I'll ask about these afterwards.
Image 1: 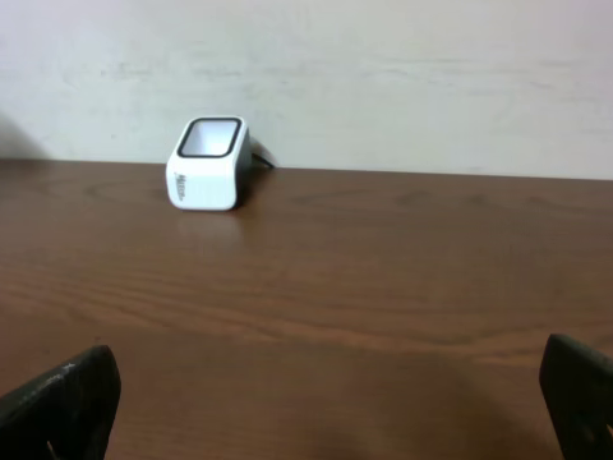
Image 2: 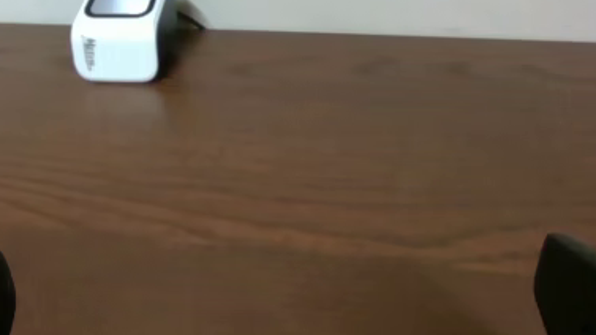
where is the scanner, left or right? Left
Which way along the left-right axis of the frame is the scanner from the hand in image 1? Left
